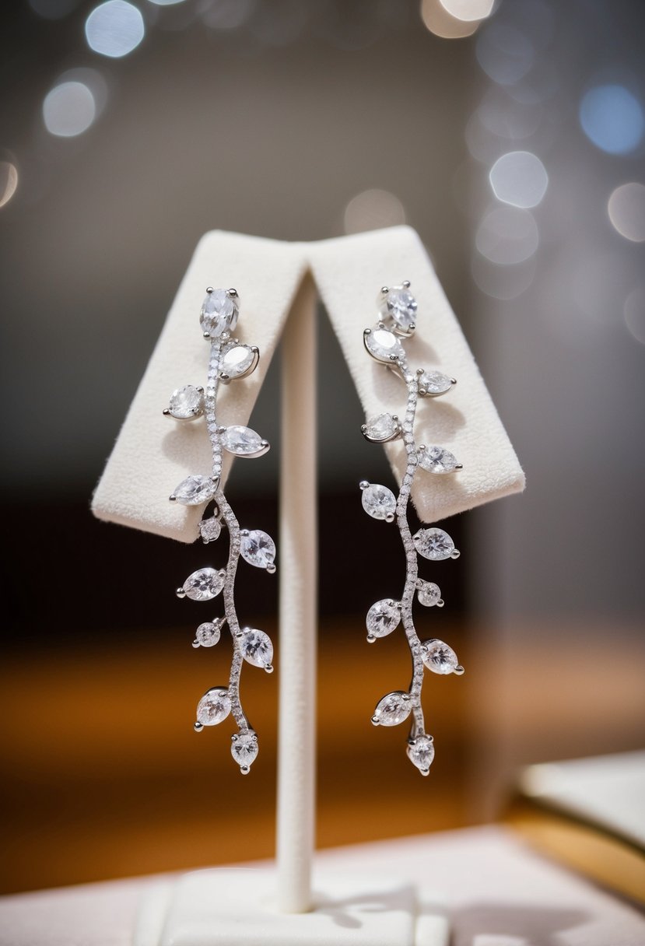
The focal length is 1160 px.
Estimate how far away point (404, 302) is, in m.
0.128
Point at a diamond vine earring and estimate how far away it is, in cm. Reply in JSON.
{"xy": [394, 509], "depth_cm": 12.2}
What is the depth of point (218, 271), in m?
0.130
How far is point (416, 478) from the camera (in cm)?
12.4
